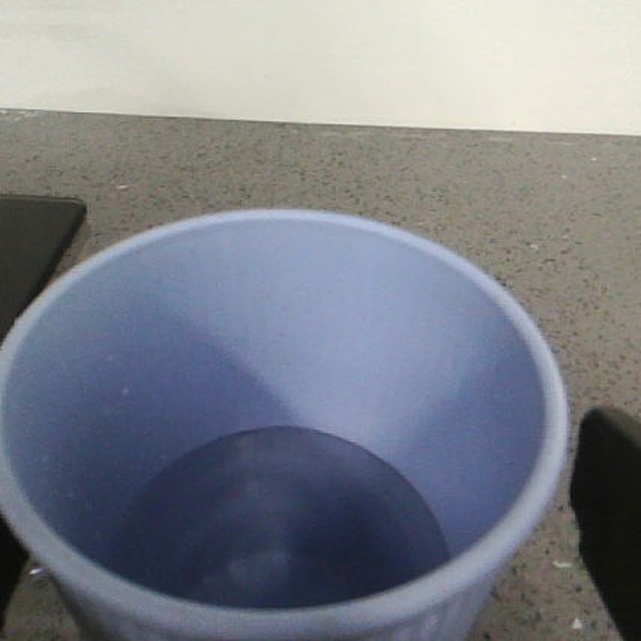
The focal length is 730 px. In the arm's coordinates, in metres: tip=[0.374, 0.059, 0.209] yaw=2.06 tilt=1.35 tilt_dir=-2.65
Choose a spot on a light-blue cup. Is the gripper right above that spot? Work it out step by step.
Light-blue cup: at (213, 327)
Spot straight below the gripper: (324, 581)
Offset right in the image ≈ -0.020 m
Offset up in the image ≈ 0.032 m
Image right, in the arm's axes = (cos(yaw), sin(yaw)) = (cos(2.06), sin(2.06)) = (-0.470, 0.883)
Image up, in the arm's axes = (-sin(yaw), cos(yaw)) = (-0.883, -0.470)
Move = offset right × image right + offset up × image up = -0.020 × (-0.470, 0.883) + 0.032 × (-0.883, -0.470) = (-0.019, -0.033) m
New position = tip + move = (0.374, 0.059) + (-0.019, -0.033) = (0.355, 0.026) m
Distance to move = √((-0.019)² + (-0.033)²) = 0.038 m
Lined up (within 0.02 m)? 0.038 ≥ 0.02, so no
